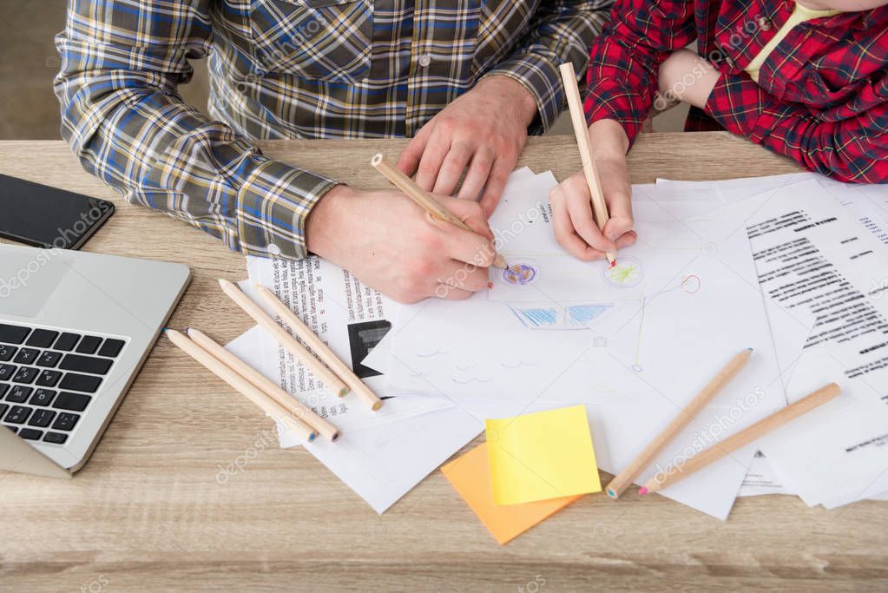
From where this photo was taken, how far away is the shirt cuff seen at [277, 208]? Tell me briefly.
It's about 0.727 meters away.
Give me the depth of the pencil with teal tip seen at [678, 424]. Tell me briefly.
Looks like 0.607 meters.
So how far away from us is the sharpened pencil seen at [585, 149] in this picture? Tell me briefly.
Around 0.688 meters.
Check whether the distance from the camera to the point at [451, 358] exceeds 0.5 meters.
yes
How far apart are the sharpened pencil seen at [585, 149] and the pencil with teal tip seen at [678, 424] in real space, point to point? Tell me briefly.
Best guess: 0.224 meters.
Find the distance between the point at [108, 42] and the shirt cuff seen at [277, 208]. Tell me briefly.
Roughly 0.211 meters.
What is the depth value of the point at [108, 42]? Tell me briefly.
About 0.755 meters.
